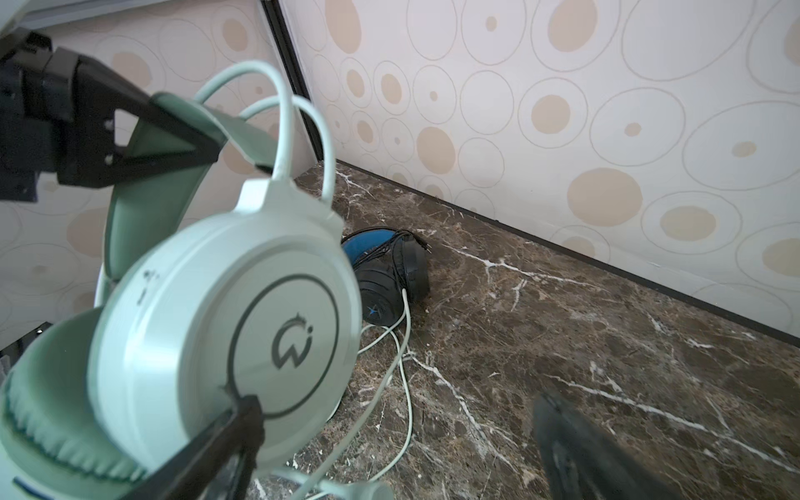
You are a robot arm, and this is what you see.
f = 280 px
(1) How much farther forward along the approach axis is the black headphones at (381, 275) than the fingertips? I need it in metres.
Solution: ~0.295 m.
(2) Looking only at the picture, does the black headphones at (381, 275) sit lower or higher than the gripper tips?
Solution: Higher.
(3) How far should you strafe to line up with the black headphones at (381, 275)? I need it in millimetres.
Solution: Left by 22 mm.
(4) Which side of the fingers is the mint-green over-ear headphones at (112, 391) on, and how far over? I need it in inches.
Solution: Left by 3.1 in.
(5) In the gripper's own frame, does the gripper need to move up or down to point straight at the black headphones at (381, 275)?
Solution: Down.
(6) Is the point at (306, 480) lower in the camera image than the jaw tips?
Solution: Yes.
